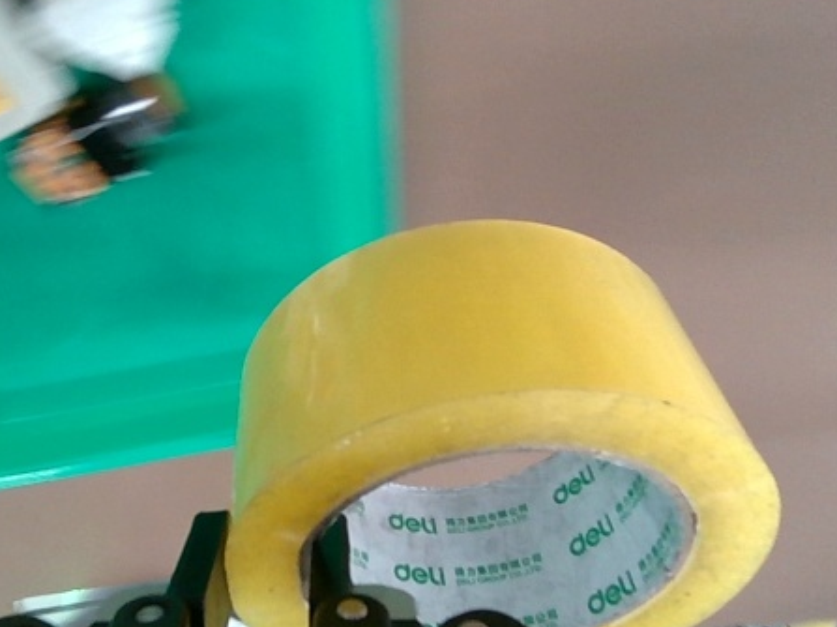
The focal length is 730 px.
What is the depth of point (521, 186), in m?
0.37
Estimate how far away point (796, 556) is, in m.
0.66
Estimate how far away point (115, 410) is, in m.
0.41
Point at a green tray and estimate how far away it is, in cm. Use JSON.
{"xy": [25, 341], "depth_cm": 37.8}
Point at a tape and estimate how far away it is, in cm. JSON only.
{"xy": [470, 337], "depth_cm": 12.2}
